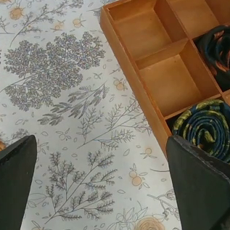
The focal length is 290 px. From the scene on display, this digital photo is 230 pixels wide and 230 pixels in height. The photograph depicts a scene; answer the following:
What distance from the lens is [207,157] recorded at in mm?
111

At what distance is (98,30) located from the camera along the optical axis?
42.1 cm

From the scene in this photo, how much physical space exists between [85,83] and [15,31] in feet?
0.438

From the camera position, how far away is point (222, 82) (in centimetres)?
36.4

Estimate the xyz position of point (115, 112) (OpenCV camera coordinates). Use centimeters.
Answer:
(0.0, -0.3, 39.3)

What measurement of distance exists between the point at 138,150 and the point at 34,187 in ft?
0.469

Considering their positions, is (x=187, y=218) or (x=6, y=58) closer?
(x=187, y=218)

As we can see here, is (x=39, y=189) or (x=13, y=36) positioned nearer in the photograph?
(x=39, y=189)

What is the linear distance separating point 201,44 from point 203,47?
0.035 feet

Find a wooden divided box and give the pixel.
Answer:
(191, 38)

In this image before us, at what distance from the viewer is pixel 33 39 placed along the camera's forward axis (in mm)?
409

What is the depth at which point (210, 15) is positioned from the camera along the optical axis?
1.438 ft

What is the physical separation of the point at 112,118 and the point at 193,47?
0.464 ft

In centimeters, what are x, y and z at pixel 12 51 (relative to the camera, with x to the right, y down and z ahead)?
(-14.8, -9.1, 40.2)

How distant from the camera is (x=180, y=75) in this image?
409mm

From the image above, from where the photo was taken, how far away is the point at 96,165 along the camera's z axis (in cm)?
37.4

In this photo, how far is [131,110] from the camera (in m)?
0.396

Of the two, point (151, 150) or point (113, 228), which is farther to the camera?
point (151, 150)
